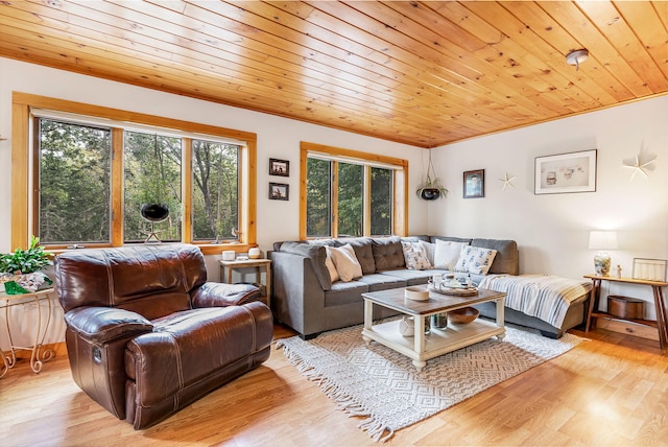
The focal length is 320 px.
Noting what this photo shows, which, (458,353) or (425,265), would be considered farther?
(425,265)

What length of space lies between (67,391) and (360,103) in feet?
11.3

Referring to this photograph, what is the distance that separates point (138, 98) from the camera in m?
3.03

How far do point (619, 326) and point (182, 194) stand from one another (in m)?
4.68

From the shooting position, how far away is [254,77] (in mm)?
2885

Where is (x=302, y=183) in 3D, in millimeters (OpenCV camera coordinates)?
(-403, -508, 4105)

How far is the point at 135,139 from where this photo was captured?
3.16 meters

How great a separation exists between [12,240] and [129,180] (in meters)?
0.98

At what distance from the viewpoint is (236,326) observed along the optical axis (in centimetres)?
218

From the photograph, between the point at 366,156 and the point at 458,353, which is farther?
the point at 366,156

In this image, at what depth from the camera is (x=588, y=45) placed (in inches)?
89.9

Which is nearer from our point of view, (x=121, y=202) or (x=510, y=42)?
(x=510, y=42)

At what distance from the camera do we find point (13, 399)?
2035 millimetres

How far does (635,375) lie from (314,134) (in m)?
3.82

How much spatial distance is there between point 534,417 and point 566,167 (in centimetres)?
308

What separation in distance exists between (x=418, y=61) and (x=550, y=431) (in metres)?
2.57

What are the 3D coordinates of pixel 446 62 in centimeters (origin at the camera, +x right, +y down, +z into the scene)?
(88, -126, 254)

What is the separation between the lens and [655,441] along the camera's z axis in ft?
5.53

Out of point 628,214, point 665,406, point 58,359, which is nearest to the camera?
point 665,406

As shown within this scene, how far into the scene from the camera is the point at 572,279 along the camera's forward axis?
12.0 feet

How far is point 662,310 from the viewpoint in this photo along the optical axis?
309cm

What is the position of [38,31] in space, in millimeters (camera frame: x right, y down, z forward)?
(-1993, -1290, 2188)

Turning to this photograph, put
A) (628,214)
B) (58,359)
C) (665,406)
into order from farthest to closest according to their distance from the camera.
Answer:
1. (628,214)
2. (58,359)
3. (665,406)
